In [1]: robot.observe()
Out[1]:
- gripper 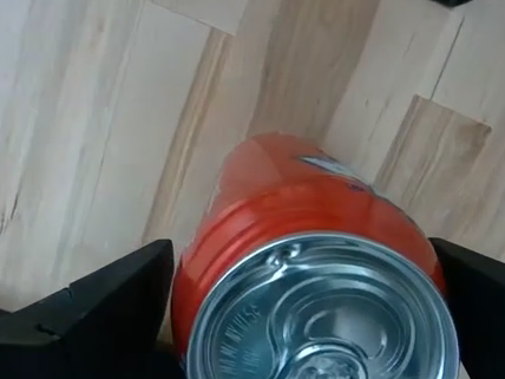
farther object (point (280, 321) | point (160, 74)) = Point (160, 74)
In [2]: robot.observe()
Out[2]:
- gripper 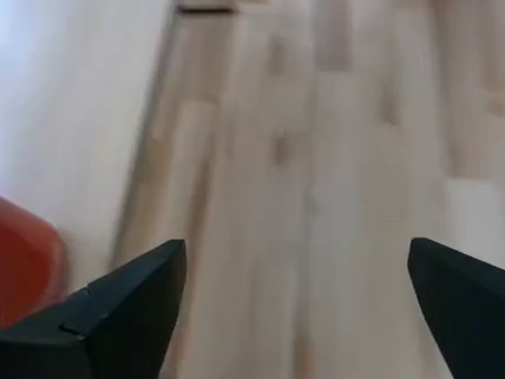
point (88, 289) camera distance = 7.5 centimetres
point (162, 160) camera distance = 39.1 centimetres
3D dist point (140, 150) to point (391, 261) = 22.5 centimetres
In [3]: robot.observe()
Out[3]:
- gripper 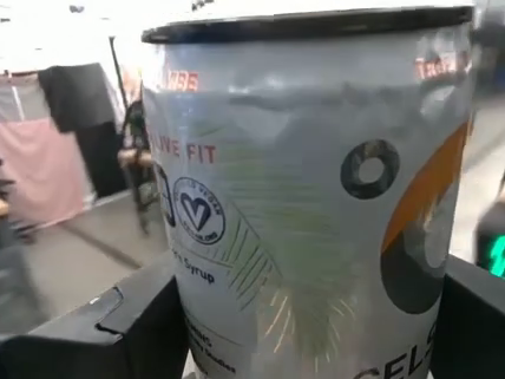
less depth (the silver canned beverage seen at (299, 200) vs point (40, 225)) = The silver canned beverage seen at (299, 200)
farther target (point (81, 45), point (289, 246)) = Point (81, 45)
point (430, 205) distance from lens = 6.3 centimetres
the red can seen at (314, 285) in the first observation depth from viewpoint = 7.8 centimetres
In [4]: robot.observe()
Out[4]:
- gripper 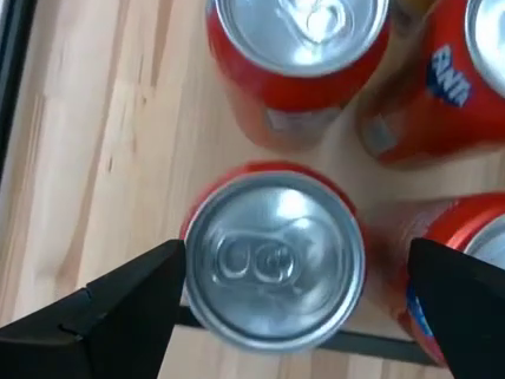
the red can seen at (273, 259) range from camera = 11.1 centimetres
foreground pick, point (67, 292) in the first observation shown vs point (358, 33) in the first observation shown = Point (67, 292) in the first observation shown
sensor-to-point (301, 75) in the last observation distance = 11.5 centimetres
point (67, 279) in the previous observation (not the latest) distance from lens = 318.4 centimetres
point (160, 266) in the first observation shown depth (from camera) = 9.7 centimetres
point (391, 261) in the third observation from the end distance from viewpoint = 32.4 centimetres
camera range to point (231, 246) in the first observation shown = 8.2 centimetres
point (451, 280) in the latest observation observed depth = 8.5 centimetres
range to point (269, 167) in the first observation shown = 11.4 centimetres
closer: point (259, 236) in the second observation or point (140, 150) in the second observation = Point (140, 150) in the second observation
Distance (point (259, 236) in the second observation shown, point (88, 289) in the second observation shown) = 27.6 centimetres
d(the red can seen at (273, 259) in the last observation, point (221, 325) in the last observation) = 2.5 centimetres
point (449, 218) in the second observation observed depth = 33.2 centimetres
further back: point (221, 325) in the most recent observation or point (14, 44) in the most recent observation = Point (14, 44) in the most recent observation
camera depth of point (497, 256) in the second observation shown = 31.4 centimetres
